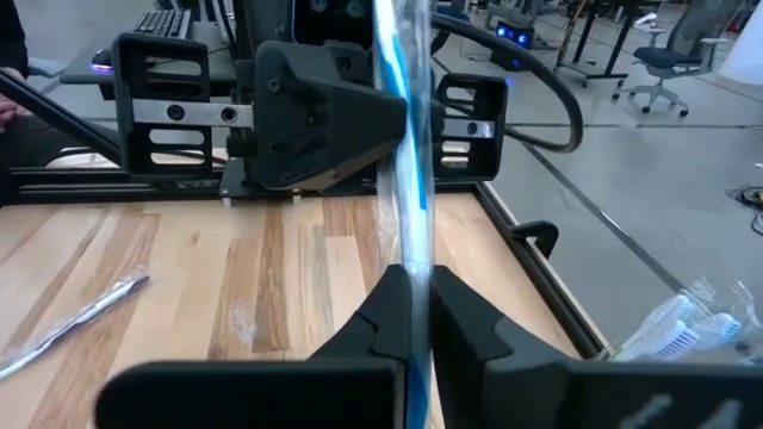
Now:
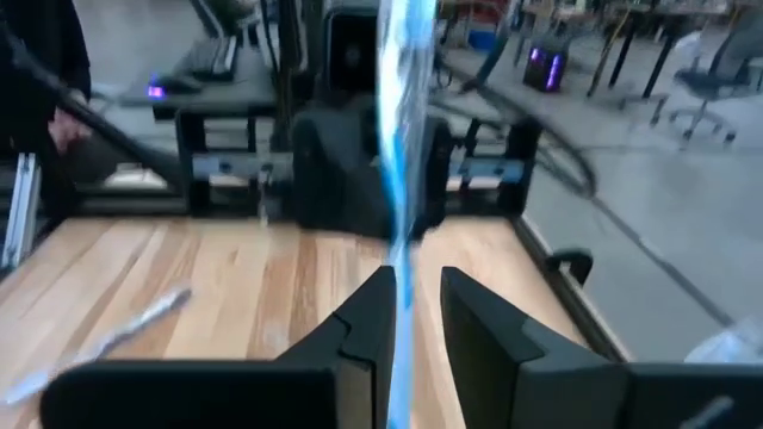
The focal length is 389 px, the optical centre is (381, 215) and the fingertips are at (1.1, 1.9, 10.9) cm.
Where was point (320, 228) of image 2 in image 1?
[286, 202]
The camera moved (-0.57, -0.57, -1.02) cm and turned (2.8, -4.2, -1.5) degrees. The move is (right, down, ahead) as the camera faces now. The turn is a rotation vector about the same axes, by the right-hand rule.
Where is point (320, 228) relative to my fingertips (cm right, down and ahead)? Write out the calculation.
In image 1: (286, 202)
Lens distortion: small
With the camera's turn undone = (286, 202) rotated by (-2.8, 4.2, 1.5) degrees = (316, 219)
Shift in y = 219 − 228 = -9 px, too small to triangulate
Estimated depth ≈ 18.5 cm
Right of the camera = (x − centre x) × depth / focal length = (320 − 381) × 18.5 / 389 = -2.9 cm
Down from the camera = (y − centre y) × depth / focal length = (228 − 215) × 18.5 / 389 = 0.6 cm
Offset = (right, down, depth) − fingertips = (-2.9, 0.6, 18.5) − (1.1, 1.9, 10.9) = (-4.0, -1.3, 7.6) cm
If I closed now, would that point be between the fingertips? no
